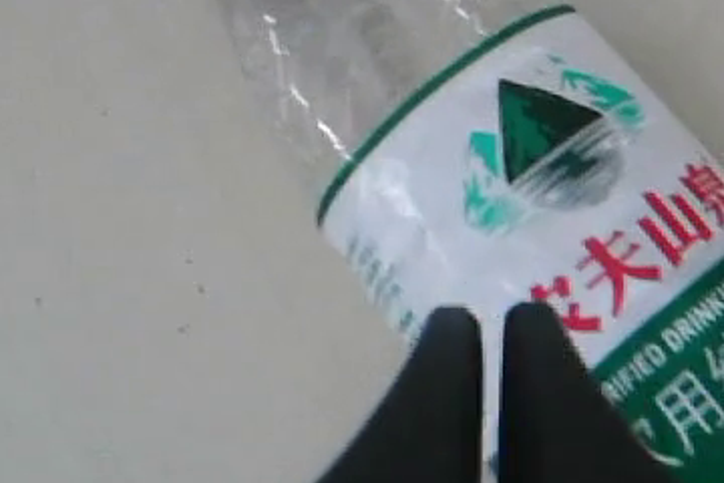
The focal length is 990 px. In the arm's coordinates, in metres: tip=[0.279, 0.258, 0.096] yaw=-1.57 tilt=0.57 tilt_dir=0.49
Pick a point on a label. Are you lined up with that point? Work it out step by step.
Label: pixel (531, 178)
Going straight down, the gripper lands at: (560, 345)
Gap right in the image: about -0.006 m
Gap up in the image: about 0.027 m
Image right, in the arm's axes = (cos(yaw), sin(yaw)) = (cos(-1.57), sin(-1.57)) = (0.001, -1.000)
Image up, in the arm's axes = (-sin(yaw), cos(yaw)) = (1.000, 0.001)
Move = gap right * image right + gap up * image up = -0.006 * (0.001, -1.000) + 0.027 * (1.000, 0.001) = (0.027, 0.006) m
Target = tip + move = (0.279, 0.258) + (0.027, 0.006) = (0.306, 0.264) m
Length of the move = sqrt(0.027^2 + 0.006^2) = 0.028 m
Lined up (within 0.02 m)? 0.028 >= 0.02, so no
